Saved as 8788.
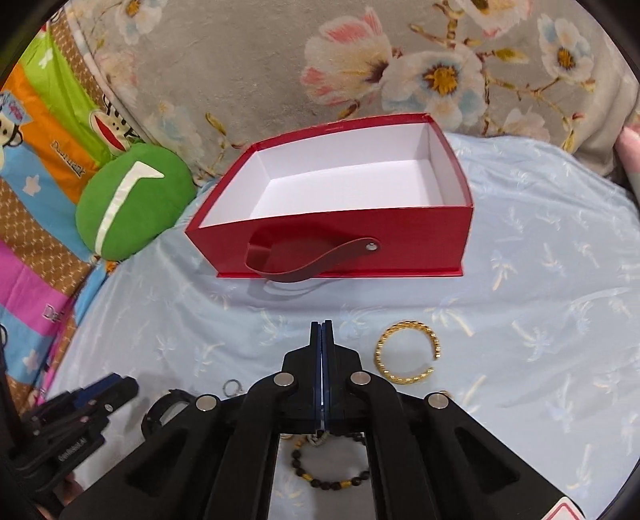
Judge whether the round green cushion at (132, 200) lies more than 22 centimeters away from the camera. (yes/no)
yes
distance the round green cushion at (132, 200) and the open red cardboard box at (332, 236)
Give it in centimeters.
55.3 centimeters
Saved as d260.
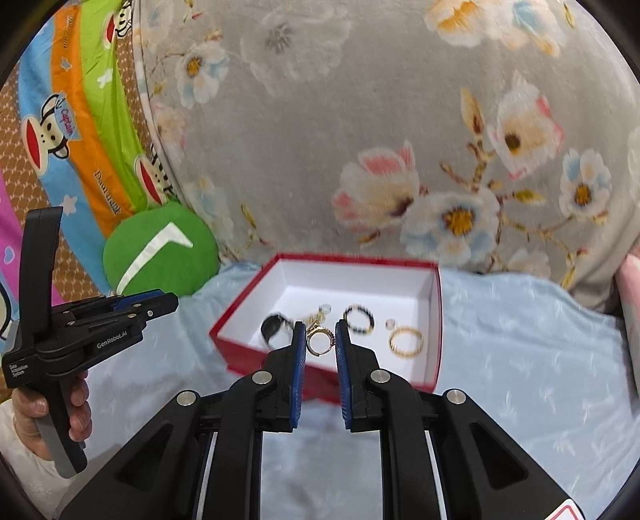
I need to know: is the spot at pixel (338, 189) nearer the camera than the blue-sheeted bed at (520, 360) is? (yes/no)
no
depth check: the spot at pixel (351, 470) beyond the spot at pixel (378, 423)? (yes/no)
yes
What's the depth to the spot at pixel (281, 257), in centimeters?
52.6 centimeters
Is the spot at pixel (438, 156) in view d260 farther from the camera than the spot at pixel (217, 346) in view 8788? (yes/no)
yes
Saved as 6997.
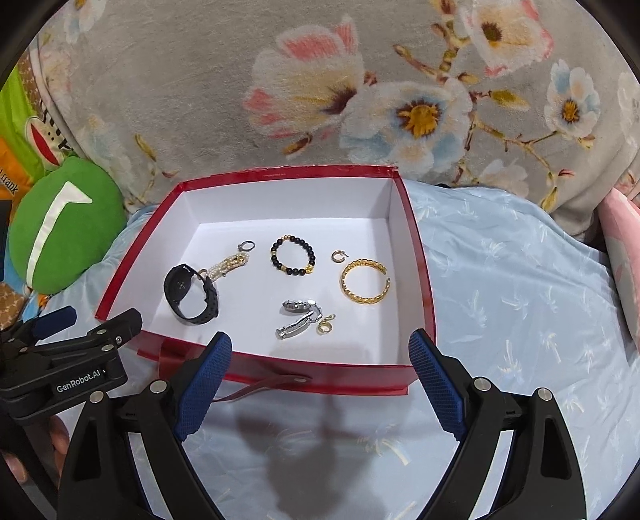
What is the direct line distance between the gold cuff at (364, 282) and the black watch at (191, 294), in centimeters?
22.5 centimeters
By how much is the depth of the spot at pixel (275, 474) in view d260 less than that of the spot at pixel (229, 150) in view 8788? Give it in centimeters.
29.1 centimeters
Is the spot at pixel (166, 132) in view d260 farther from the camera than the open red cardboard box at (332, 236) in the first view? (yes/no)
yes
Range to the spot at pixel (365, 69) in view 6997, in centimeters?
24.9 centimeters
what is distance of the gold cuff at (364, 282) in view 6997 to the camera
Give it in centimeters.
29.1 centimeters
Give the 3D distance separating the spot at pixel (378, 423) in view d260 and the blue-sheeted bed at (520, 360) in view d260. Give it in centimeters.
42.1 centimeters
